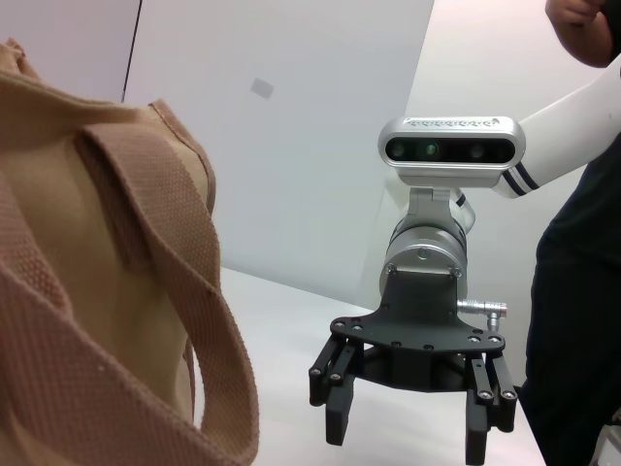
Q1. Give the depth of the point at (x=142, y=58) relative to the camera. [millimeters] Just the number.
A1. 918

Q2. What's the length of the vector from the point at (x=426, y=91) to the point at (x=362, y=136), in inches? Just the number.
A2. 35.2

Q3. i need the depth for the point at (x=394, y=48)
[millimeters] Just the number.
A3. 905

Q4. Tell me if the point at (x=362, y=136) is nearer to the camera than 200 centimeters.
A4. yes

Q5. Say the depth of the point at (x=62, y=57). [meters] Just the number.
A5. 0.766

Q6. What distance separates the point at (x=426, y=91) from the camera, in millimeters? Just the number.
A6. 1746

